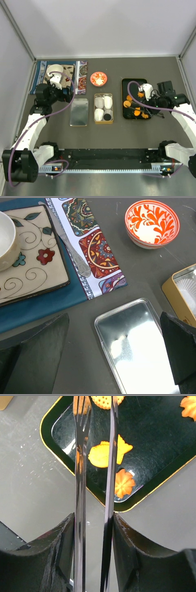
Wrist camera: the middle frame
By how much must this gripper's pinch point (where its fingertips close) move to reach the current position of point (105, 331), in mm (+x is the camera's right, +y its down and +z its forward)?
(0, 48, 153)

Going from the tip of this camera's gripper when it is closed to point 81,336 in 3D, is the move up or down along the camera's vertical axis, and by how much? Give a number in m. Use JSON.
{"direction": "down", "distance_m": 0.056}

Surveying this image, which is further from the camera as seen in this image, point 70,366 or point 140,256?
point 140,256

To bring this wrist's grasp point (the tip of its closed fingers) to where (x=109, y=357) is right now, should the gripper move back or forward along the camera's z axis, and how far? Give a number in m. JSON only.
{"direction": "forward", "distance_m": 0.139}

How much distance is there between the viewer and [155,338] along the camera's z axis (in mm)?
297

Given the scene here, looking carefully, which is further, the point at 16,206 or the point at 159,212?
the point at 16,206

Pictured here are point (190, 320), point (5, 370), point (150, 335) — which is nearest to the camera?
point (5, 370)

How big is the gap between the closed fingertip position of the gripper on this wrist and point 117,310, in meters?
0.17

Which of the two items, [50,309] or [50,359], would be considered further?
[50,309]

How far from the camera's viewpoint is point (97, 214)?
391 millimetres

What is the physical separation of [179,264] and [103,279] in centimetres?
18.0

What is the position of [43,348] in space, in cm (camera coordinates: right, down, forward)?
(-3.4, 3.3, 10.2)

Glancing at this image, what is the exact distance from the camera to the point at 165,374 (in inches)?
10.91

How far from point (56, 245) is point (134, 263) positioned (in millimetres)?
169

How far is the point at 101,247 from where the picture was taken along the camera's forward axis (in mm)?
351

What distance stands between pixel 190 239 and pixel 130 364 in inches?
12.82

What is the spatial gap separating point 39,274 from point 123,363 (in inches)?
9.25

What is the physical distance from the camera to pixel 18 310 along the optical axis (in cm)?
31.1

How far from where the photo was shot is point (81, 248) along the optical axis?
357 millimetres

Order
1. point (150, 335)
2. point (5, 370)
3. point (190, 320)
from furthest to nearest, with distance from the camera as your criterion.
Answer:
point (150, 335)
point (190, 320)
point (5, 370)

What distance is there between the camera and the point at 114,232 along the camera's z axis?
0.38m

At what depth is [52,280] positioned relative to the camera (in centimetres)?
31.9

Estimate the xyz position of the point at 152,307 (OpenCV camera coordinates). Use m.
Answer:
(0.111, 0.023, 0.316)

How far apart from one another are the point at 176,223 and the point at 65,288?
26.6 centimetres

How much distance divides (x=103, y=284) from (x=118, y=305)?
53 millimetres

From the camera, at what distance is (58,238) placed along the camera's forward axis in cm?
36.8

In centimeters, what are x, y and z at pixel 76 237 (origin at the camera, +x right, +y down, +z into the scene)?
(-4.9, -13.4, 36.7)
